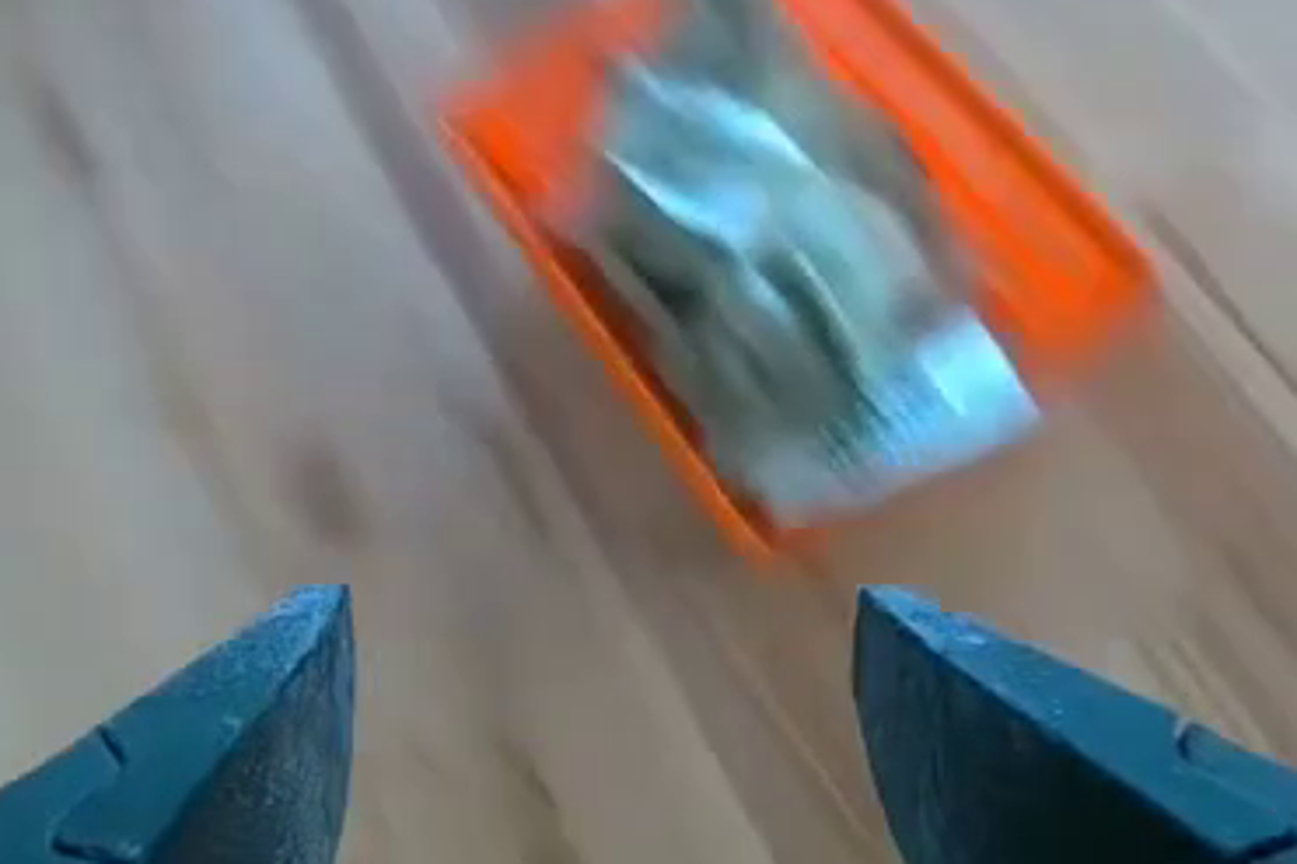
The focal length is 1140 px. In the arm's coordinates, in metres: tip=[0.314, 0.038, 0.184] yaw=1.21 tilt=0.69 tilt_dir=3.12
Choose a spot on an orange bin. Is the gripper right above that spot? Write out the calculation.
Orange bin: at (1064, 274)
Spot straight below the gripper: (761, 716)
Offset right in the picture ≈ 0.080 m
Offset up in the picture ≈ 0.102 m
Picture right, in the arm's axes = (cos(yaw), sin(yaw)) = (cos(1.21), sin(1.21)) = (0.353, 0.936)
Picture up, in the arm's axes = (-sin(yaw), cos(yaw)) = (-0.936, 0.353)
Move = offset right × picture right + offset up × picture up = 0.080 × (0.353, 0.936) + 0.102 × (-0.936, 0.353) = (-0.067, 0.111) m
New position = tip + move = (0.314, 0.038) + (-0.067, 0.111) = (0.247, 0.149) m
Length of the move = √((-0.067)² + 0.111²) = 0.130 m
Lined up (within 0.02 m)? 0.130 ≥ 0.02, so no
